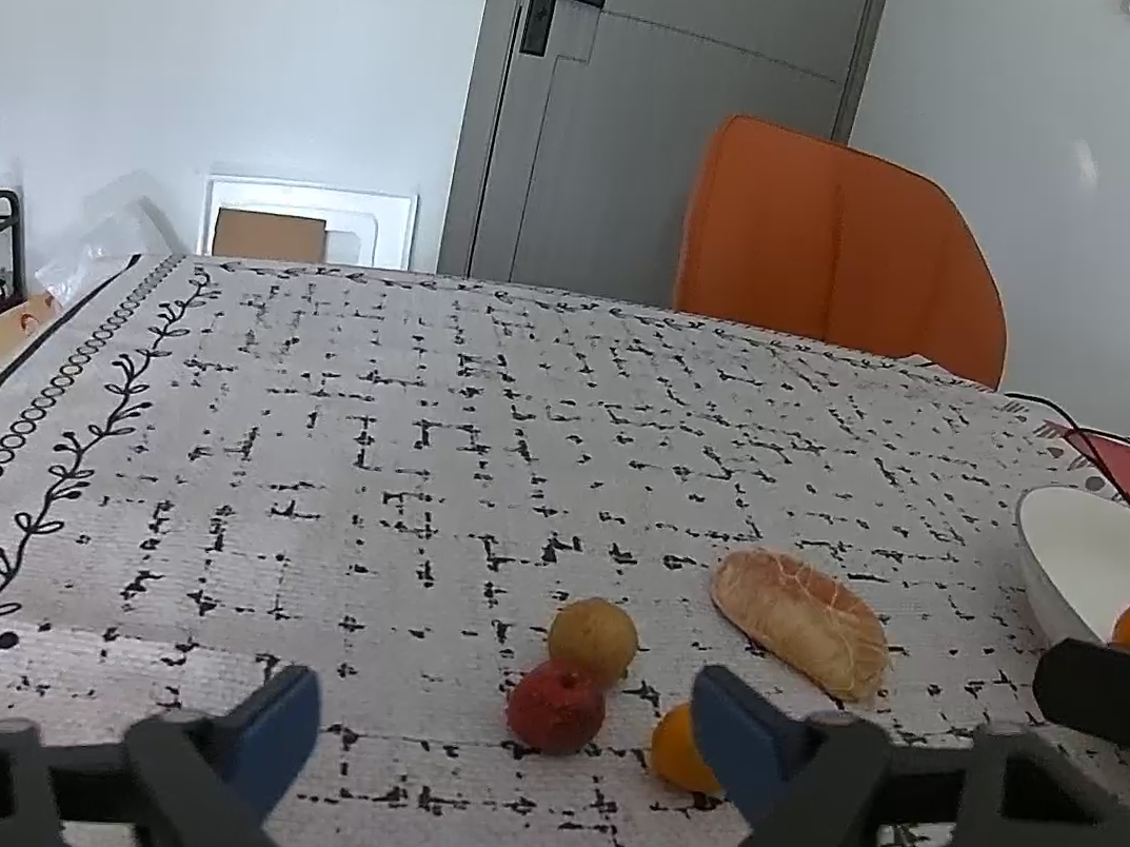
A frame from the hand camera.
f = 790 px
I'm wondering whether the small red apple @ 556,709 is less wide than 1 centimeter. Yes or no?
no

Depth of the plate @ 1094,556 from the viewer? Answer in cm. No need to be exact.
It's roughly 32 centimeters from the lens.

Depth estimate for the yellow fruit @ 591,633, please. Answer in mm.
Around 212 millimeters.

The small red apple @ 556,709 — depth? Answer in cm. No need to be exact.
Roughly 19 centimeters.

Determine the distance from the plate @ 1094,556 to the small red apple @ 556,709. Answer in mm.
Looks like 320 millimeters.

